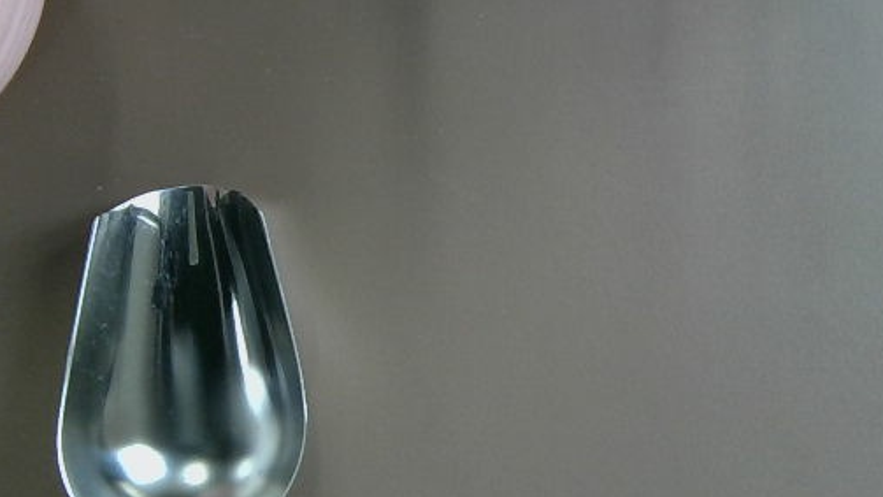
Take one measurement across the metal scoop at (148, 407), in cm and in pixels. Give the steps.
Real size ≈ 10.0 cm
Edges: (64, 395), (305, 432)
Size in the image = √((305 - 64)² + (432 - 395)²) = 244 px
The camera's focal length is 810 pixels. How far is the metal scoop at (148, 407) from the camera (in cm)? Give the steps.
Depth = focal length · real size / size in the image = 810 · 10.0 / 244 = 33.2 cm
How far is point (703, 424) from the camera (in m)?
0.380
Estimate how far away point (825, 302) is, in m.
0.382
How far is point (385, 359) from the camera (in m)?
0.371
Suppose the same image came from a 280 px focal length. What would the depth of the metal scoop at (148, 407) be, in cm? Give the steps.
Depth = focal length · real size / size in the image = 280 · 10.0 / 244 = 11.5 cm
